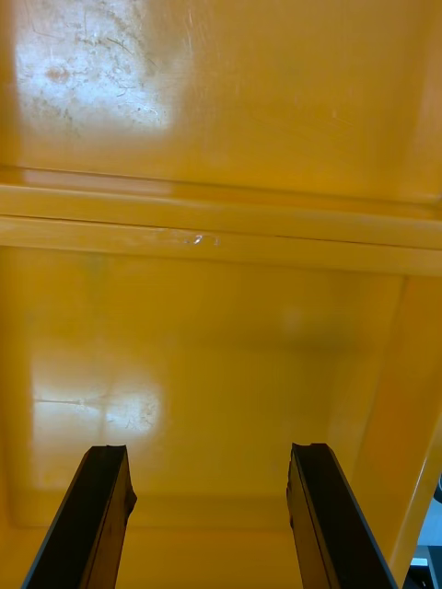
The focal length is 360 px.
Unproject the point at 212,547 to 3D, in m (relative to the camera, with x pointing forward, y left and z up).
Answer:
(0.320, 0.000, -0.234)

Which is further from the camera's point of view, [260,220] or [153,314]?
[153,314]

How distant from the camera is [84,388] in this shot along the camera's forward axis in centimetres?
27.8

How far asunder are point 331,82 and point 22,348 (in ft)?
0.912

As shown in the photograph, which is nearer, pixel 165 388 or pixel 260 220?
pixel 260 220

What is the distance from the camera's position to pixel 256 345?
0.275m

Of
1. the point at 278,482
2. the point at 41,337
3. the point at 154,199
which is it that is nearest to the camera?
the point at 154,199

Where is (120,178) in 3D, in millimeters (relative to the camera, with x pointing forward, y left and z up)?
(232, 59, 69)

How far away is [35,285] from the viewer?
0.825 ft

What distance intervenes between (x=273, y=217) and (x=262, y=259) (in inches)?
0.91

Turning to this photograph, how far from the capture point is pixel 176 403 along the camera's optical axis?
0.942ft

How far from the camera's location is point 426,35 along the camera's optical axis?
8.52 inches

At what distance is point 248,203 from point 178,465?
23.4 centimetres

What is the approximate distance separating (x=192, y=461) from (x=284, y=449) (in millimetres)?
79

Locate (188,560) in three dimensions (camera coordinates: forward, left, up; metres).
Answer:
(0.309, 0.021, -0.239)

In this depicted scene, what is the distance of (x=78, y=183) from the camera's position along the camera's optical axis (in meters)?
0.219

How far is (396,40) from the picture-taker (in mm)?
216

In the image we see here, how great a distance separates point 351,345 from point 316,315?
0.040 meters

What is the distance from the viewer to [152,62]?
213 mm

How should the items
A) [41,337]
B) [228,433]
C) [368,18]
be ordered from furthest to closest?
[228,433] → [41,337] → [368,18]

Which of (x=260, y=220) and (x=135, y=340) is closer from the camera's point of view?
(x=260, y=220)

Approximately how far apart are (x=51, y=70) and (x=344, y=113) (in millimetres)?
181

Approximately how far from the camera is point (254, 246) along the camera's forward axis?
0.191m
